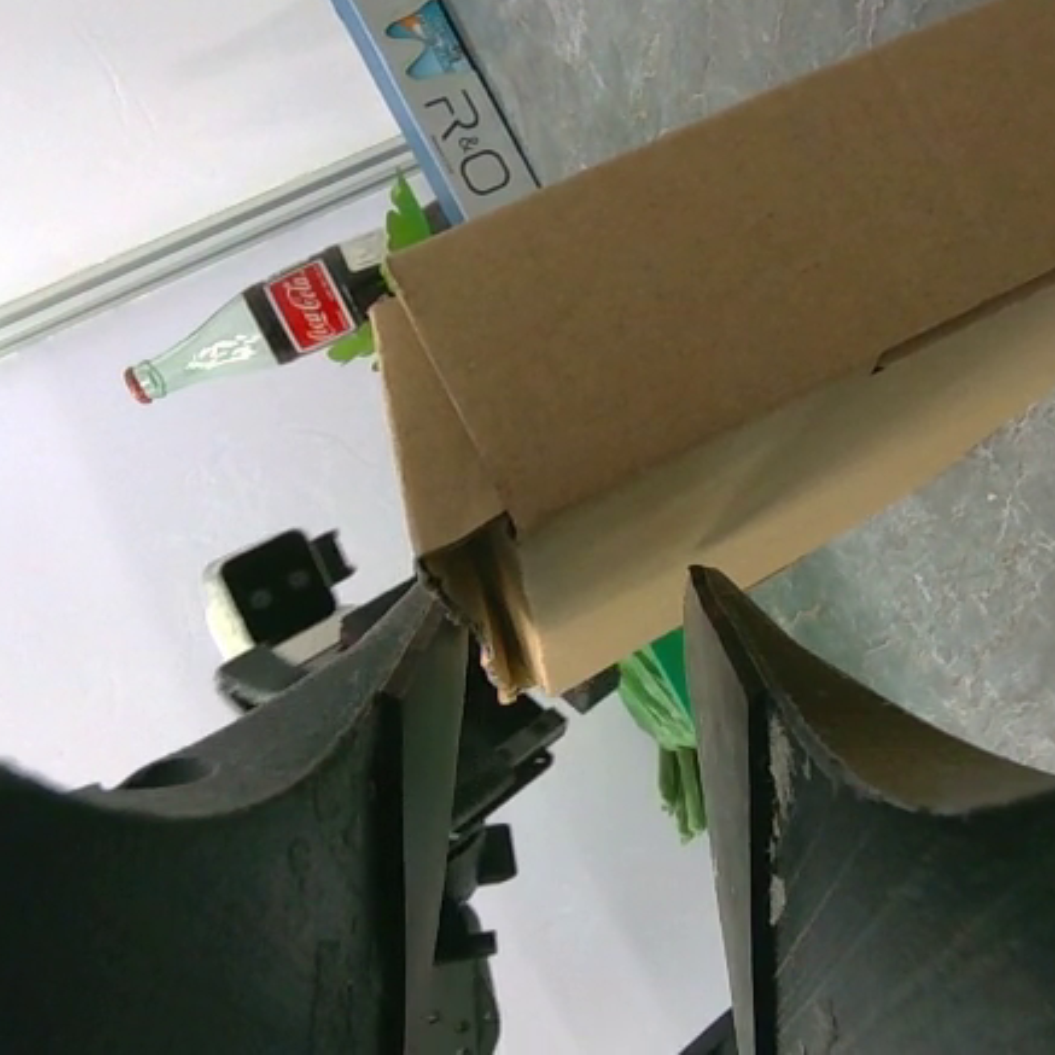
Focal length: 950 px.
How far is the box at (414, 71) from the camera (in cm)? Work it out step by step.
Physical size ≈ 5.1 cm
Edges: (383, 88), (462, 46)
Size in the image = √((462 - 383)² + (88 - 46)²) = 89 px
Distance from the camera = focal length · physical size / size in the image = 950 · 5.1 / 89 = 54.4 cm
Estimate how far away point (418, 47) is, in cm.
52.4
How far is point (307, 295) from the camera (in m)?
0.657
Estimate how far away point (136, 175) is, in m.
0.771
